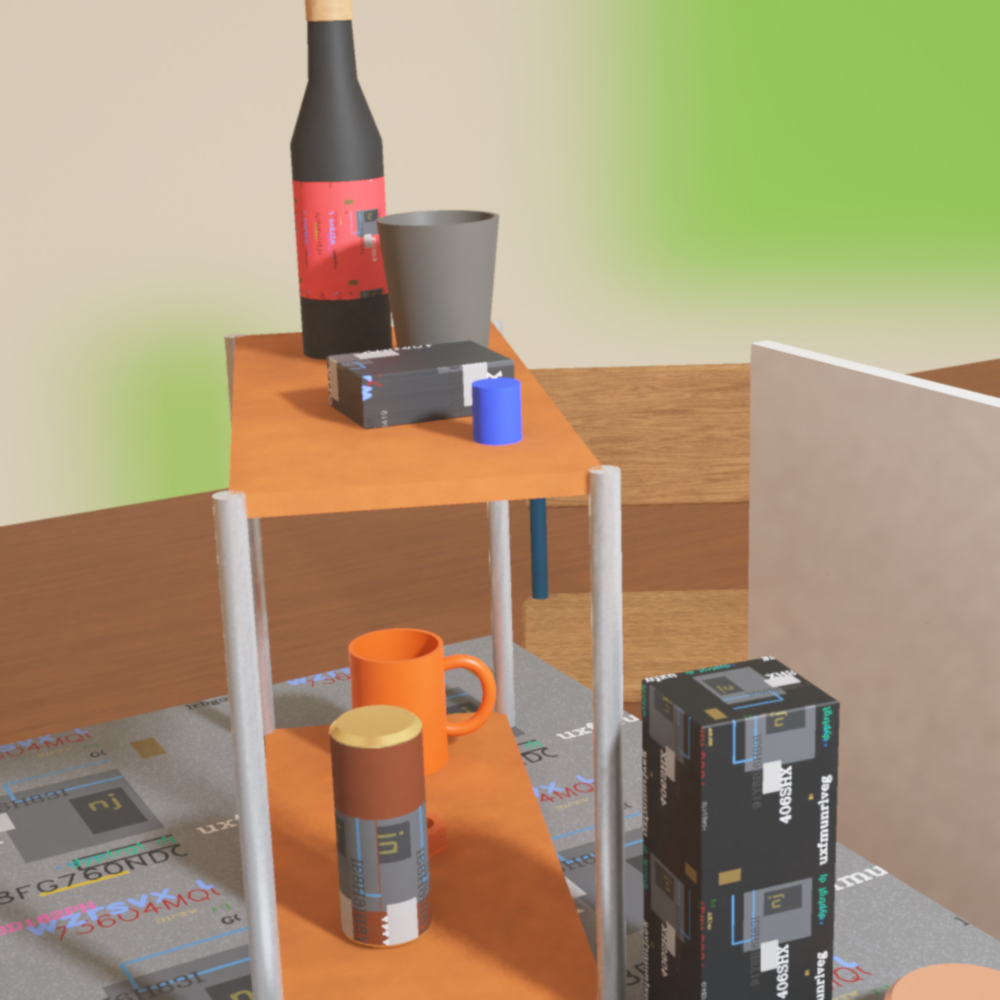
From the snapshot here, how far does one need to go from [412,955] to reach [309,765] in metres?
0.275

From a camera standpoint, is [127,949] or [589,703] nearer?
[127,949]

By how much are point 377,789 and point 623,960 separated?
16.5 centimetres

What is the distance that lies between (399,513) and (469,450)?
4.136 metres

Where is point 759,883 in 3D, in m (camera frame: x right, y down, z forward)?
(0.129, 0.190, 0.857)

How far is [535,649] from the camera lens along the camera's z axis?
8.828 feet

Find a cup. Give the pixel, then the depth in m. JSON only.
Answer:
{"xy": [439, 274], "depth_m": 1.023}

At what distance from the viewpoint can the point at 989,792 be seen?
4.650ft

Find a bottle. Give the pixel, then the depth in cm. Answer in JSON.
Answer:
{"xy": [338, 196], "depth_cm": 110.1}

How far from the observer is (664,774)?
0.870 m

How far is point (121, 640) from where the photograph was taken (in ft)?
13.424

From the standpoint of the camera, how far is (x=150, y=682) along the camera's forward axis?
12.574 feet

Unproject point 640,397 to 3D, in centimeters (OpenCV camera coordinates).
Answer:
(22.9, -16.7, 282.2)

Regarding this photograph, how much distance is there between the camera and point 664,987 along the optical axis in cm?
90.5

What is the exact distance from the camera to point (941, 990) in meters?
0.905

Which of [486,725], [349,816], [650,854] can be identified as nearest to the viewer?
[650,854]

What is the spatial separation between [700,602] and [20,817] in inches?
70.57

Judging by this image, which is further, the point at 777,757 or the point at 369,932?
the point at 369,932

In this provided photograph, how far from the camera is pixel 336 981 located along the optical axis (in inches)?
38.32
